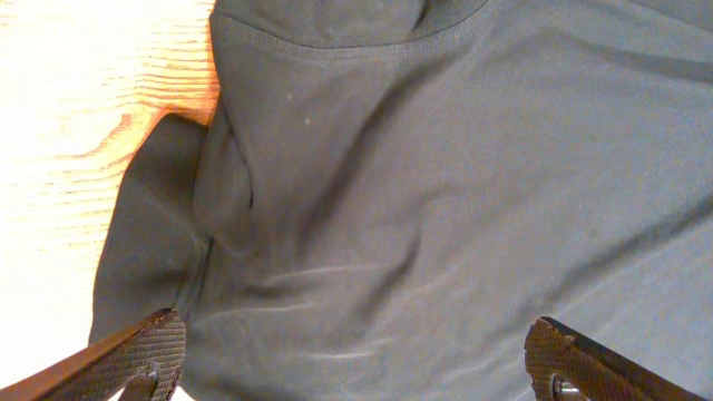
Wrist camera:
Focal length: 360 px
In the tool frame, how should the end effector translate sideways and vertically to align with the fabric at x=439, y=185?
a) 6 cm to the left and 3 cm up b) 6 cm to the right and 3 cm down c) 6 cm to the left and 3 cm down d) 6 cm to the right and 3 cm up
b) 6 cm to the right and 3 cm down
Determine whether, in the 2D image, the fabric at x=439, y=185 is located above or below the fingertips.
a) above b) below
a) above
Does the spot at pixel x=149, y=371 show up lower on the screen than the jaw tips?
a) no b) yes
b) yes
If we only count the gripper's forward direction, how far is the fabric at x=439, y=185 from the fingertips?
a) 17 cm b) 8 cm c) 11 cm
a) 17 cm
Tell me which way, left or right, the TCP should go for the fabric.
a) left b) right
b) right
